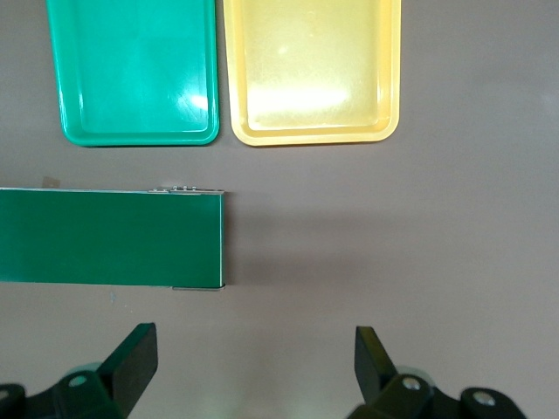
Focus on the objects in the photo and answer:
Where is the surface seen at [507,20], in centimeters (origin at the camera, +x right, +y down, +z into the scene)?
(35.4, -29.9, 52.6)

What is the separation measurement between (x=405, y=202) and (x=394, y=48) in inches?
9.69

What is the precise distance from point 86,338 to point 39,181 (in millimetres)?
298

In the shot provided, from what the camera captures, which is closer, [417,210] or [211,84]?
[211,84]

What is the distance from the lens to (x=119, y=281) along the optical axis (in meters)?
0.533

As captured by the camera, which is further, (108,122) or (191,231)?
(108,122)

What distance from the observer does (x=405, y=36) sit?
20.89 inches

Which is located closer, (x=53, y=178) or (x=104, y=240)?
(x=104, y=240)

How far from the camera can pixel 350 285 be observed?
0.604 metres

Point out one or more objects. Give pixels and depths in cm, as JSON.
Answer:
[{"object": "belt", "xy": [109, 238], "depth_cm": 52.2}]

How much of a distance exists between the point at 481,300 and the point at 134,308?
63.1cm

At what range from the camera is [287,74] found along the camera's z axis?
54.5 cm

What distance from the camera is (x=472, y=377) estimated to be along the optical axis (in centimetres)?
63.6

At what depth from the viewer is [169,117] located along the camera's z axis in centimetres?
55.6

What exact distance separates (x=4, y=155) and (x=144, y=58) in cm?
29.2

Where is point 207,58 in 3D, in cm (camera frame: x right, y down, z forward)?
(-11.8, -24.2, 53.5)

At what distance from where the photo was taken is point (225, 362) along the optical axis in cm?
63.2

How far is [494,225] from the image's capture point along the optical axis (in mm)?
584
